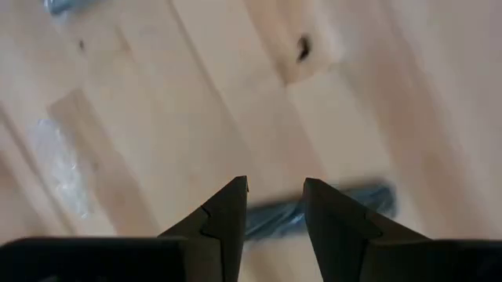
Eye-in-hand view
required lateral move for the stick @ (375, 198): Right
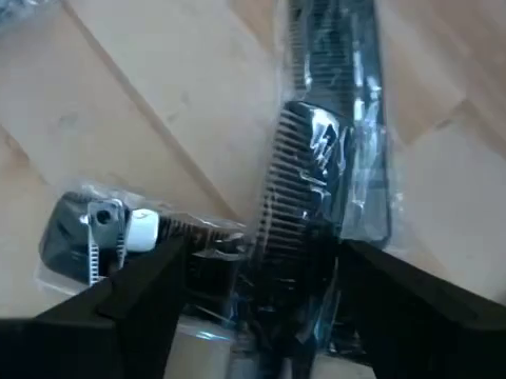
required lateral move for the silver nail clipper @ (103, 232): Left
